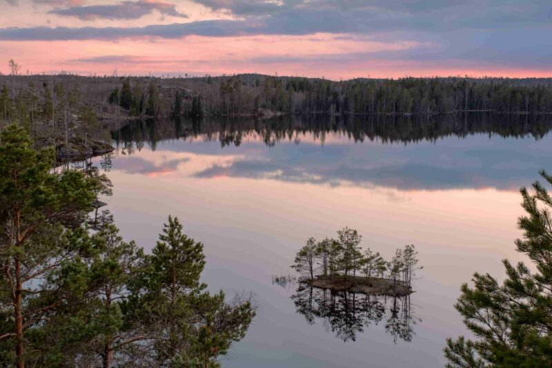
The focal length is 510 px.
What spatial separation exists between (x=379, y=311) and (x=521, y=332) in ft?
70.9

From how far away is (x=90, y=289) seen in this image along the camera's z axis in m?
17.3

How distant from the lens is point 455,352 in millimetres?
16672

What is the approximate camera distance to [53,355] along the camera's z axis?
15.8 meters

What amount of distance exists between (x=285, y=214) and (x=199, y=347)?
45.4 m

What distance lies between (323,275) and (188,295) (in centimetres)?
2032

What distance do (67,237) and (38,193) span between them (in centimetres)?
242

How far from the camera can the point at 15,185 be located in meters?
15.4

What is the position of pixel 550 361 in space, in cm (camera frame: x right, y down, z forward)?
(678, 437, 1268)

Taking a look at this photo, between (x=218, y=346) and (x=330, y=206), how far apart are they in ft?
164

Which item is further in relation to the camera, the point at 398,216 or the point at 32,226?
the point at 398,216

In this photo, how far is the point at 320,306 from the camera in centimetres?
3650

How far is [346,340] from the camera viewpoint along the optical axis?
32.3m

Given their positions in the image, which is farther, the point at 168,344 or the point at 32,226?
the point at 168,344

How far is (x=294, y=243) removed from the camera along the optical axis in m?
49.7

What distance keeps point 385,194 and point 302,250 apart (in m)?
32.4

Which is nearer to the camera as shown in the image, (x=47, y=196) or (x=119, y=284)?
(x=47, y=196)

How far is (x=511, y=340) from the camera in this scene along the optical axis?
15.0 meters

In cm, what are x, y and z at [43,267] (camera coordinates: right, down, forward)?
(-799, 287, 1770)

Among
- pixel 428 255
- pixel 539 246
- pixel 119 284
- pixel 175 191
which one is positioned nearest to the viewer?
pixel 539 246

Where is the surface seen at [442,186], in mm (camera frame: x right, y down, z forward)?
(25287, 314, 78062)

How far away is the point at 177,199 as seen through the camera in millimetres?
68938

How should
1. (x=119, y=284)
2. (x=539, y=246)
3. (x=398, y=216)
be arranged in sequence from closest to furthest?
(x=539, y=246)
(x=119, y=284)
(x=398, y=216)
